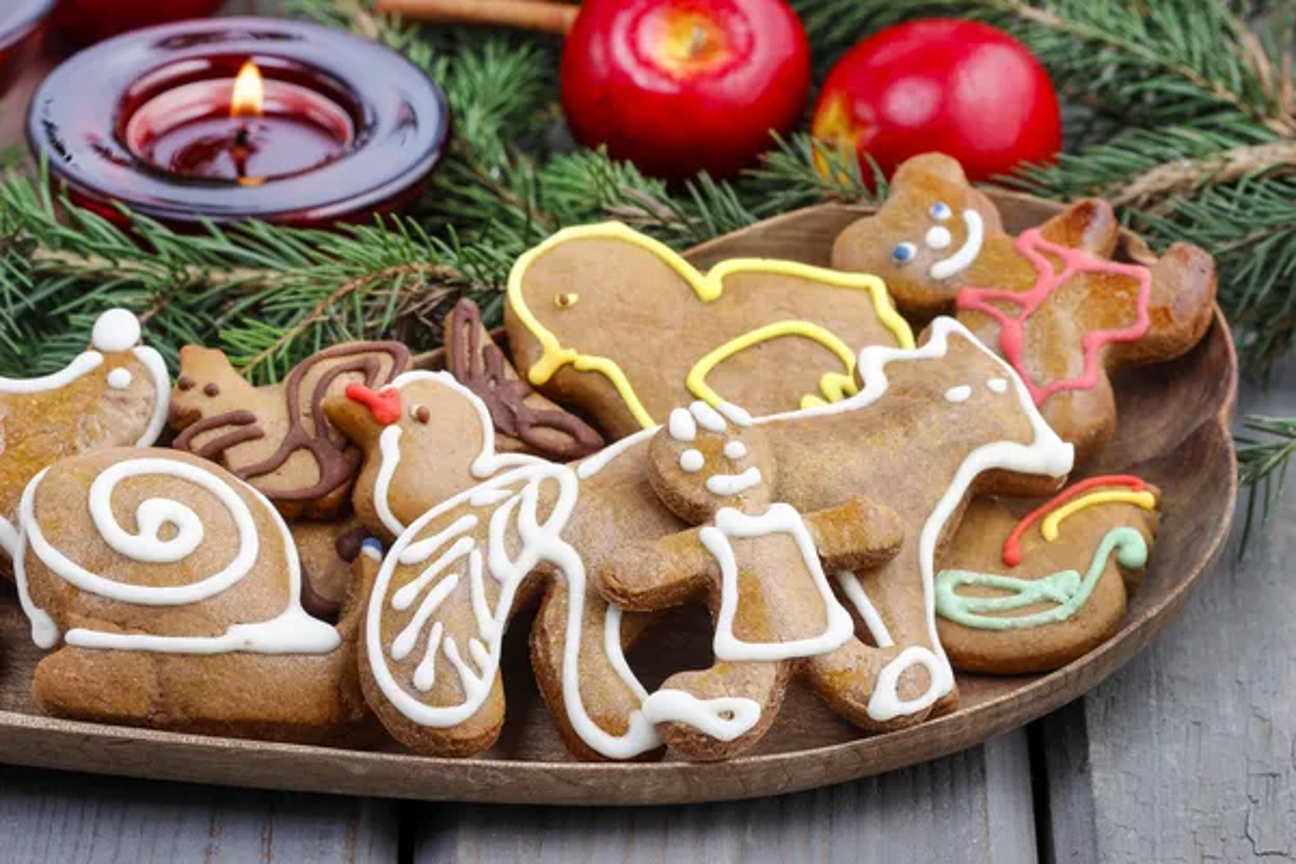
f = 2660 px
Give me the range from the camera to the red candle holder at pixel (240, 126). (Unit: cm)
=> 68.6 cm.
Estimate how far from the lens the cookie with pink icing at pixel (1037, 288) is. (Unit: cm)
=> 62.2 cm.
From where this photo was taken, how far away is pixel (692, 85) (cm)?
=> 69.5 cm.
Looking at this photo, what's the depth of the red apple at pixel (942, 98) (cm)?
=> 67.9 cm.
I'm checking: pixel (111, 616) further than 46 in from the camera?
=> No.
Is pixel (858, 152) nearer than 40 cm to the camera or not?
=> No.
